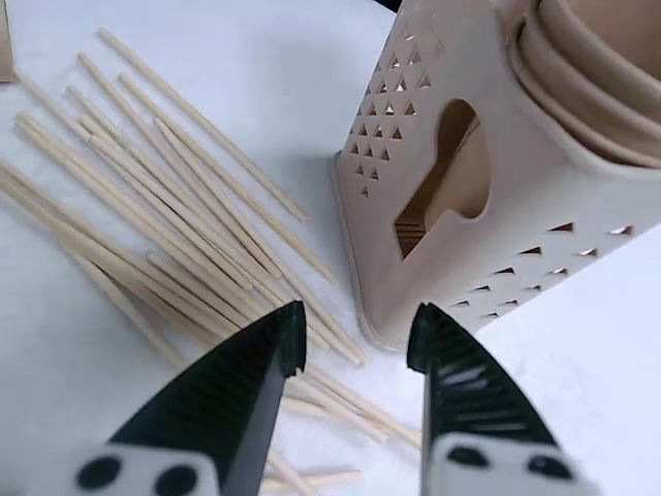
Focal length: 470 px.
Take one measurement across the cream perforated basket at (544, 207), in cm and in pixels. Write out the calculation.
True size ≈ 13.3 cm
Edges: (386, 43), (536, 293)
Size in the image = √((536 - 386)² + (293 - 43)²) = 292 px
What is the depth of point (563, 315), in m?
0.30
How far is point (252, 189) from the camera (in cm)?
28.0
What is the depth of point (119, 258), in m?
0.24
